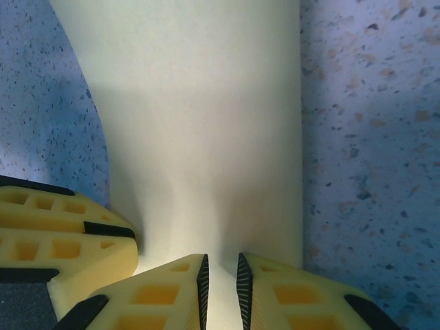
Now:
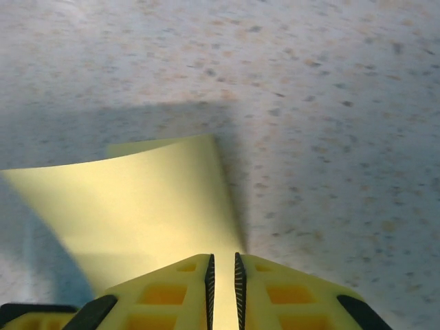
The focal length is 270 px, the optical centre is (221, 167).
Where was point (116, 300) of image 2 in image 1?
on the gripper
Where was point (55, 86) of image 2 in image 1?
out of view
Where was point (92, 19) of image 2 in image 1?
out of view
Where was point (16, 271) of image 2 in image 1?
[6, 168]
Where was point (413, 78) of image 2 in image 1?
out of view
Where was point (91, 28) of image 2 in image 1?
out of view
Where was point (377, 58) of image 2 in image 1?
out of view
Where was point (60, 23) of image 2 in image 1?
out of view
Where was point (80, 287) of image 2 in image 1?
[75, 172]
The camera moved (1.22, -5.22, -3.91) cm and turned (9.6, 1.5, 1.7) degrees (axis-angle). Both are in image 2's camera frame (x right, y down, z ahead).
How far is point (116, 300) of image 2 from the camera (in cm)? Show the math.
Same point in image 1: it moves with the camera, so can't triangulate
Estimated depth ≈ 6.2 cm
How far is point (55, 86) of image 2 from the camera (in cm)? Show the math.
Same point in image 1: out of view, so can't triangulate
Estimated depth ≈ 20.5 cm
